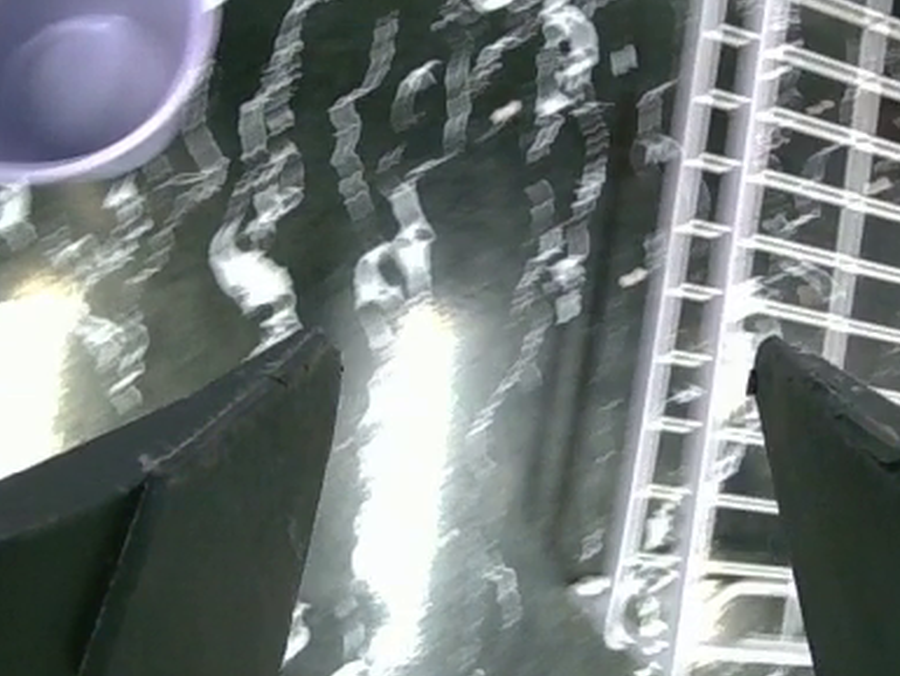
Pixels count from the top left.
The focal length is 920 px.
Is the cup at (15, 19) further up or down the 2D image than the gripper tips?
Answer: Up
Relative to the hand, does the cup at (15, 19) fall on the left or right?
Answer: Left
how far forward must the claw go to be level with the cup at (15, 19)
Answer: 172 millimeters
